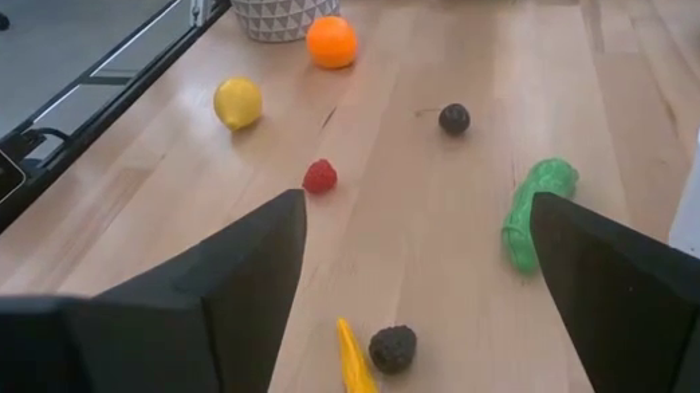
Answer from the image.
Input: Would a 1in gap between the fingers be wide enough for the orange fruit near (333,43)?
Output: no
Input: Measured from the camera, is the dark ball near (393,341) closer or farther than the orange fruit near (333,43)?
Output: closer
